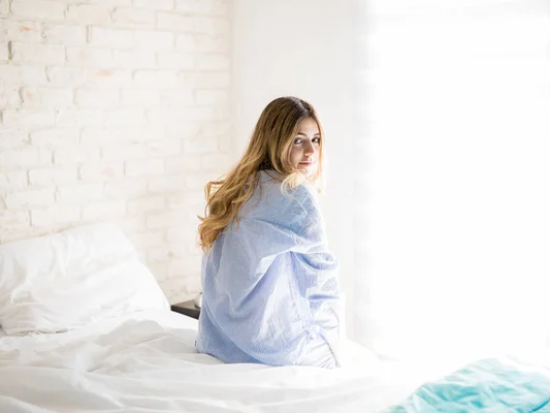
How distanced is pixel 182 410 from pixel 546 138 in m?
1.65

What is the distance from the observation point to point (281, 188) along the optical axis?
2.13 meters

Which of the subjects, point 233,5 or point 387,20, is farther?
point 233,5

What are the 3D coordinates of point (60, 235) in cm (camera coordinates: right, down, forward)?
(-86, 12, 294)

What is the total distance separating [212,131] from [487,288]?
1542mm

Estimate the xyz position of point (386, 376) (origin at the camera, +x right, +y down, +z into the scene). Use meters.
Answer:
(0.29, 0.45, 1.91)

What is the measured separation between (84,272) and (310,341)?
112cm

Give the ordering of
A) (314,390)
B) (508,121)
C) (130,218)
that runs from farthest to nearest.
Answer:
(130,218)
(508,121)
(314,390)

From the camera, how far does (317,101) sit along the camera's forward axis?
337cm

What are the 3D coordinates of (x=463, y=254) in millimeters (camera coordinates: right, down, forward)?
(755, 192, 2889)

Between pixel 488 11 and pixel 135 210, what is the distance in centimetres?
171

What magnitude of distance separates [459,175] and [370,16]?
79 centimetres

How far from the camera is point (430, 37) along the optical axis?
2.89 meters

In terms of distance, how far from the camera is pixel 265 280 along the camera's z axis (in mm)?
2133

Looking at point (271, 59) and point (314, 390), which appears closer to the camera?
point (314, 390)

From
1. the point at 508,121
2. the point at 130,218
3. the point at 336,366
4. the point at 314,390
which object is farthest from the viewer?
the point at 130,218

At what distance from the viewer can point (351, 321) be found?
334cm

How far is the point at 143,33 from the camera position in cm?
325

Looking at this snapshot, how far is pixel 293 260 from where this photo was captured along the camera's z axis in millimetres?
2181

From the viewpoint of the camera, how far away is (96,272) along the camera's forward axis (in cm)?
288

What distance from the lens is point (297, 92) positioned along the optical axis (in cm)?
346

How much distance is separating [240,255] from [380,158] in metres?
1.19

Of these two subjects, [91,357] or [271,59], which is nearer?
[91,357]
